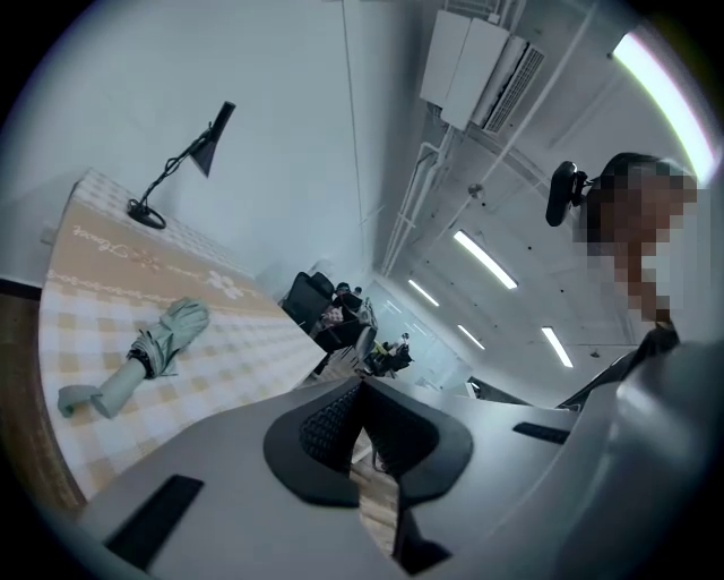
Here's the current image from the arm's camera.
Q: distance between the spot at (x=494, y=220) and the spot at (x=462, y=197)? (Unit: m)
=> Best guess: 0.683 metres.
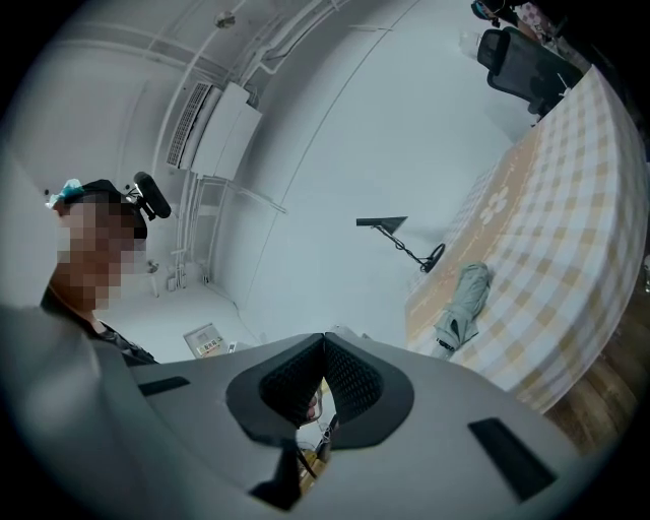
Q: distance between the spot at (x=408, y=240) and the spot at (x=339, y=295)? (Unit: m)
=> Best guess: 0.762 metres.
